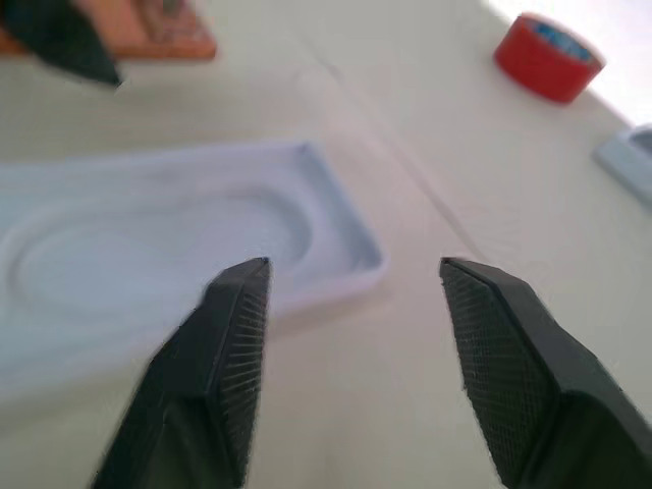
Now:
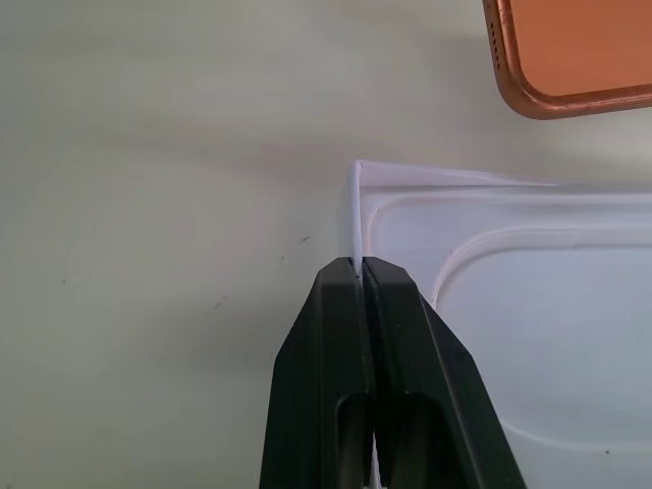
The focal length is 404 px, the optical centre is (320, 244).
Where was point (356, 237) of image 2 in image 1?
out of view
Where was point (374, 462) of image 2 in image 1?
out of view
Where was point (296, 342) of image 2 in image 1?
on the gripper
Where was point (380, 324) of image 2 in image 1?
on the gripper
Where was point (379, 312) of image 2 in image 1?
on the gripper
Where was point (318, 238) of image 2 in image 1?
out of view
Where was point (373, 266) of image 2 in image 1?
out of view
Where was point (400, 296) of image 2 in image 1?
on the gripper
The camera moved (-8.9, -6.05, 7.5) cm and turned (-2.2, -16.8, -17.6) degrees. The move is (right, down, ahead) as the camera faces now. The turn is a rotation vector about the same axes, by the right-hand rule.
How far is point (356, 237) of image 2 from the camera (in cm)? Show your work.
Same point in image 1: out of view, so can't triangulate
Depth by eye ≈ 10.6 cm
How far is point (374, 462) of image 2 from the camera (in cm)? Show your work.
Same point in image 1: out of view, so can't triangulate
Depth by eye ≈ 6.5 cm
